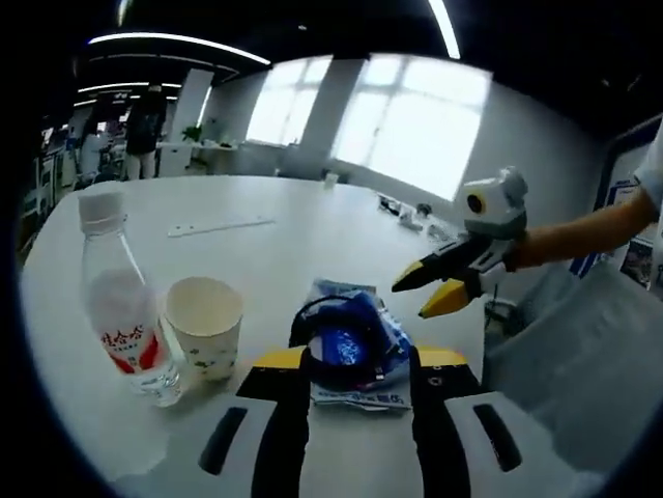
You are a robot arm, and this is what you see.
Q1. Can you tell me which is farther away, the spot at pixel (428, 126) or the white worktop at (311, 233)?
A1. spot at pixel (428, 126)

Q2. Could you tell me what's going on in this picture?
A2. A gripper with black and yellow fingers reaches over a white table toward a blue packet with a black loop on it, with a bottle and a paper cup to the left and a second gripper by someone's arm on the right.

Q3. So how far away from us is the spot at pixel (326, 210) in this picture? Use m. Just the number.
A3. 0.82

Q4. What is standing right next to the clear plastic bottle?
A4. A paper cup

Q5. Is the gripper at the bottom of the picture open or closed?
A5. Open

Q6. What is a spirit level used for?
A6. It is used to check whether a surface is perfectly horizontal or vertical.

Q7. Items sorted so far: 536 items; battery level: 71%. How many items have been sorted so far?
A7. So far, 536 items have been sorted.

